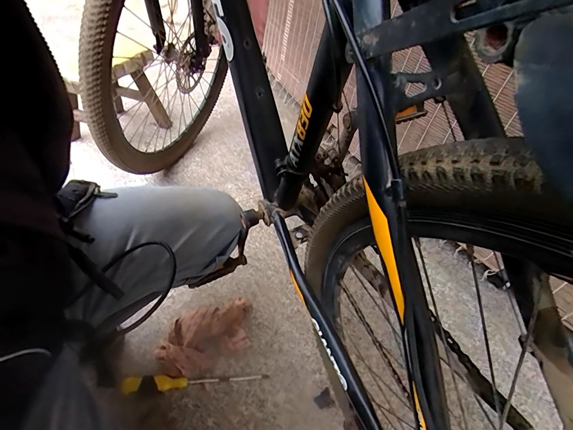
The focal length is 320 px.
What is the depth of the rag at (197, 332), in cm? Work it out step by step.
Opposite edges: (156, 358), (251, 306)
Actual size across the view ≈ 21.3 cm
Apparent size = √((251 - 156)² + (358 - 306)²) = 108 px
Distance from the camera = focal length × actual size / apparent size = 320 × 21.3 / 108 = 63.1 cm
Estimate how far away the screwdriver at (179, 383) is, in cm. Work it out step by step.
Opposite edges: (120, 386), (268, 377)
Actual size across the view ≈ 27.1 cm
Apparent size = √((268 - 120)² + (386 - 377)²) = 148 px
Distance from the camera = focal length × actual size / apparent size = 320 × 27.1 / 148 = 58.6 cm
